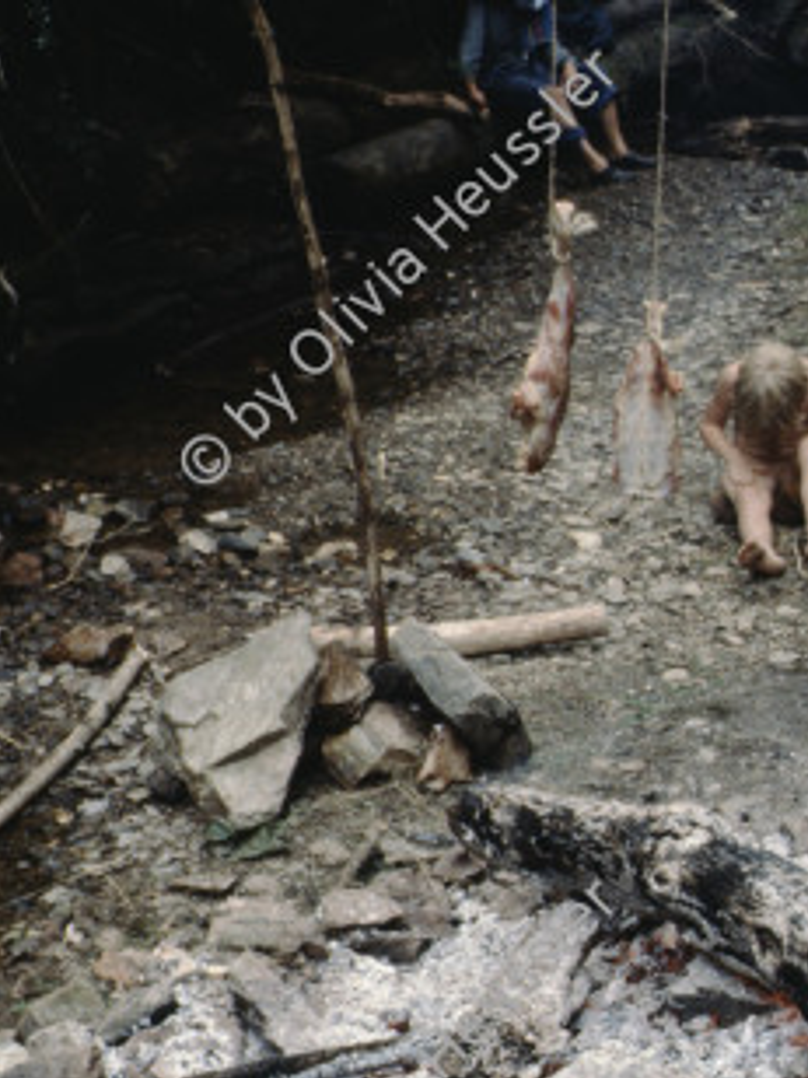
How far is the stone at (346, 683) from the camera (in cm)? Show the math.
Endpoints: (341, 645), (332, 732)
Real span ≈ 31.2 cm
Span in the image = sqrt((341 - 332)^2 + (732 - 645)^2) = 87 px
Focal length ≈ 1280 px
Depth = focal length * real span / span in the image = 1280 * 31.2 / 87 = 459.0 cm
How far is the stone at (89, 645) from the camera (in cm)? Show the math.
Endpoints: (52, 643), (129, 648)
Real span ≈ 32.1 cm
Span in the image = sqrt((129 - 52)^2 + (648 - 643)^2) = 77 px
Depth = focal length * real span / span in the image = 1280 * 32.1 / 77 = 533.6 cm
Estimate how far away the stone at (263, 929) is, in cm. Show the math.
Endpoints: (208, 925), (320, 934)
Real span ≈ 33.6 cm
Span in the image = sqrt((320 - 208)^2 + (934 - 925)^2) = 112 px
Depth = focal length * real span / span in the image = 1280 * 33.6 / 112 = 384.0 cm
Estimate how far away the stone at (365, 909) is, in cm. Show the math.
Endpoints: (315, 915), (402, 904)
Real span ≈ 26.0 cm
Span in the image = sqrt((402 - 315)^2 + (915 - 904)^2) = 88 px
Depth = focal length * real span / span in the image = 1280 * 26.0 / 88 = 378.2 cm
